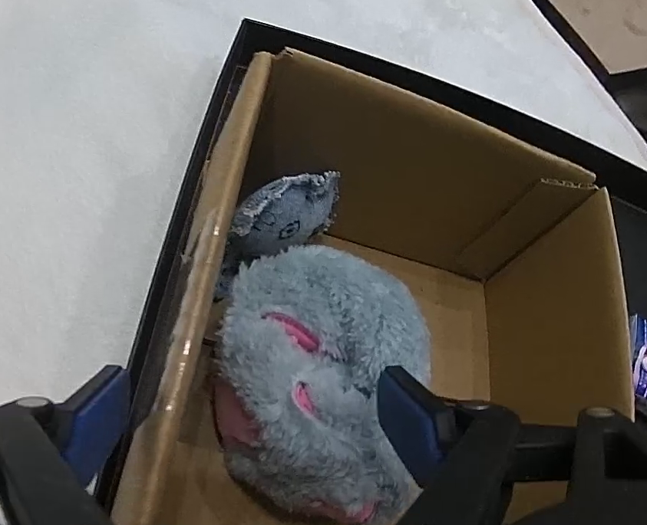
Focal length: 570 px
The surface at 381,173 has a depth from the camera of 23.5 cm.
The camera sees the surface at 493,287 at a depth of 28.1 cm.
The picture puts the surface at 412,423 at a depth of 11.8 cm.
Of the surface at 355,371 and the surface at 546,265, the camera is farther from the surface at 546,265.
